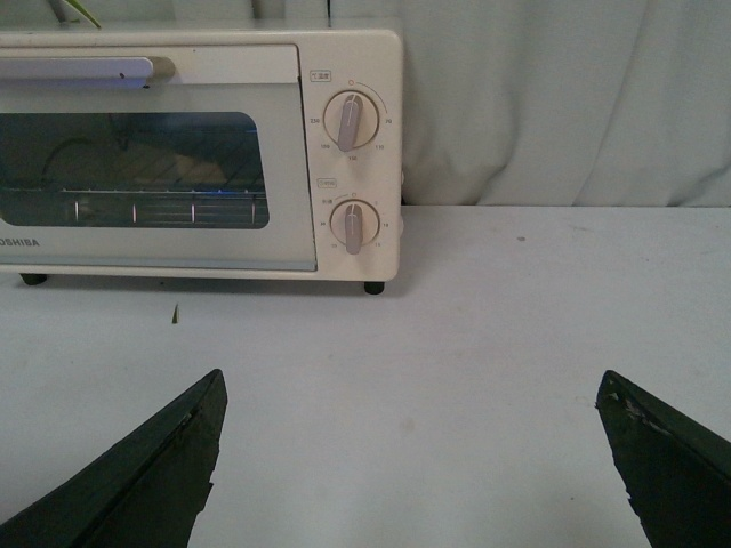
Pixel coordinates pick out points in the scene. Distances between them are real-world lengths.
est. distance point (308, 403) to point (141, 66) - 224mm.
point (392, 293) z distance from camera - 396mm.
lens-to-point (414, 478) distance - 246mm.
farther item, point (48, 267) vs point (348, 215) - Point (48, 267).
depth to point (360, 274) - 356mm.
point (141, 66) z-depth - 259mm.
